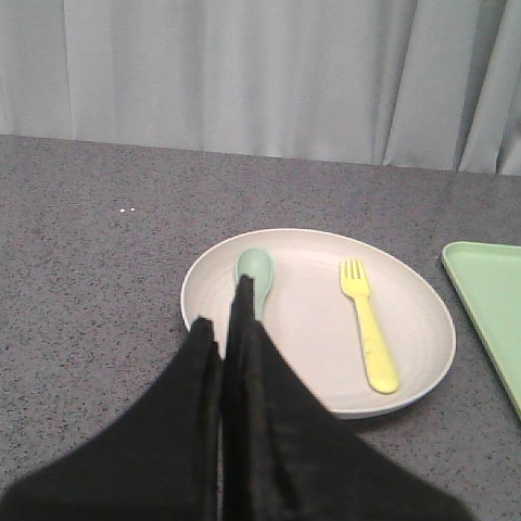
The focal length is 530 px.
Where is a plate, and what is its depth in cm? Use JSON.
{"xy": [310, 320], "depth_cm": 47.3}
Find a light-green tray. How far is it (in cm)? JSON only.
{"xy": [518, 292], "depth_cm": 53.0}
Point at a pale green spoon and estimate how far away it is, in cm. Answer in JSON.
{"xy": [255, 263], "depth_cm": 50.1}
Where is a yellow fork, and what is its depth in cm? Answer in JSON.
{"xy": [380, 368], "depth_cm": 41.8}
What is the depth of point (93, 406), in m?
0.381
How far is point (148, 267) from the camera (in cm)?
52.3
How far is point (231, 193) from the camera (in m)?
0.663
